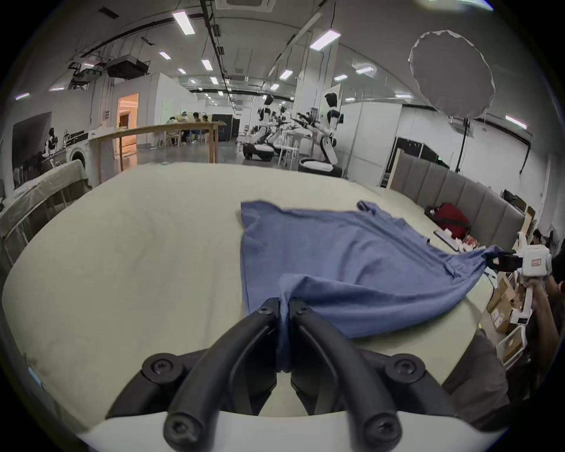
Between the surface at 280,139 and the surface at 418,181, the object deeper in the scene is the surface at 280,139.
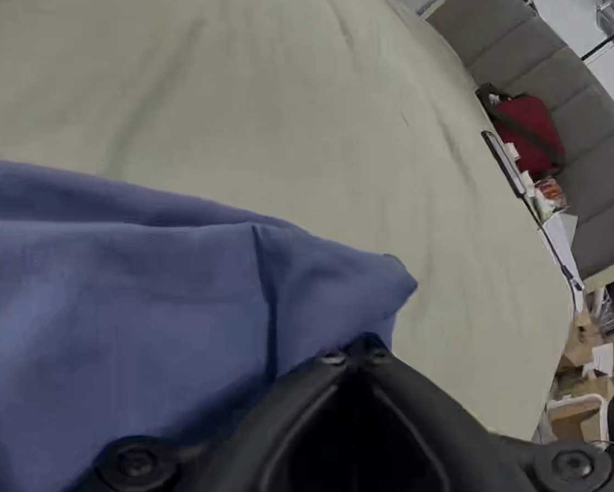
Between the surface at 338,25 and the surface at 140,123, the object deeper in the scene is the surface at 338,25.
